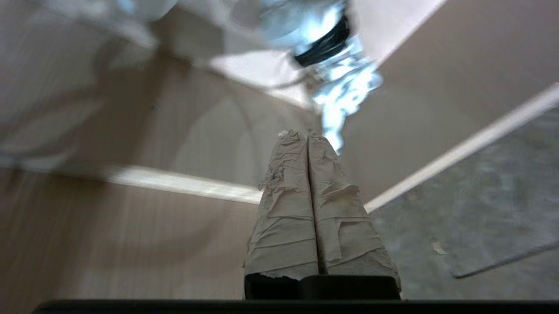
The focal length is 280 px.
From where the picture was taken, the blurred hair dryer located at x=305, y=39 is about 18 cm away.
The distance from the camera to the surface at x=202, y=195 is 20 cm.
Along the camera's viewing axis, the surface at x=232, y=81 is 26 cm out.
Of the surface at x=232, y=114 and the surface at x=464, y=281, the shallower in depth is the surface at x=232, y=114.
Of the two, the surface at x=122, y=26 and the surface at x=424, y=200, the one nearest the camera is the surface at x=122, y=26.
The depth at the surface at x=405, y=205 is 36 cm.
